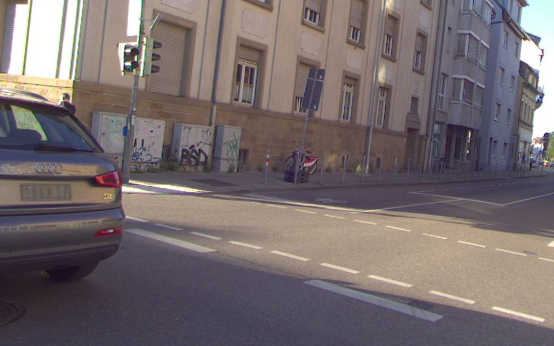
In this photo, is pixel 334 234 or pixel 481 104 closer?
pixel 334 234

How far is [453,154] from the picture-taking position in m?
35.6

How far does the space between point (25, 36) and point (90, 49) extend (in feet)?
6.81

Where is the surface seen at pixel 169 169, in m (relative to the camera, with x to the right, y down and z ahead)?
(-2.91, -0.12, 15.94)

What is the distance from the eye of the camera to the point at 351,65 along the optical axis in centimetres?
2345

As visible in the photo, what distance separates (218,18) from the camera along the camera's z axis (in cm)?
1689

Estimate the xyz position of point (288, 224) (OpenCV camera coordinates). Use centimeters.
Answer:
(22, 84, 968)

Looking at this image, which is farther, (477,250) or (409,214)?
(409,214)

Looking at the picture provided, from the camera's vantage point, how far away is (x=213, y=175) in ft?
54.0

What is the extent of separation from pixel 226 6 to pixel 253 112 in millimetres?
3423

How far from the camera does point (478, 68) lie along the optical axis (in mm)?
34877

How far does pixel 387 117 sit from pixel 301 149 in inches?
424

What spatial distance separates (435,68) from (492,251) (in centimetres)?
2332

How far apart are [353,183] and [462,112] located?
51.9 ft

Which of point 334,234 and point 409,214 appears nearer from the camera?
point 334,234

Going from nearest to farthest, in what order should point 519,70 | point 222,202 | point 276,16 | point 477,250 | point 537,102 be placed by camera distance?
point 477,250, point 222,202, point 276,16, point 519,70, point 537,102

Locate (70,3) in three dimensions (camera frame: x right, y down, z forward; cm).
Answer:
(-480, -387, 1376)

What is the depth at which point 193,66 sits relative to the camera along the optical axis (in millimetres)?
16483

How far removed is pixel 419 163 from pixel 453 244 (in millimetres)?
21889

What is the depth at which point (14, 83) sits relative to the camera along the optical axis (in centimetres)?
1477

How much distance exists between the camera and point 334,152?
75.4 feet

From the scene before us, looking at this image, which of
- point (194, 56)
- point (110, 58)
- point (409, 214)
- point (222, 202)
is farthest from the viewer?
point (194, 56)

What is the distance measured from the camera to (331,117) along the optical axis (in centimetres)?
2256
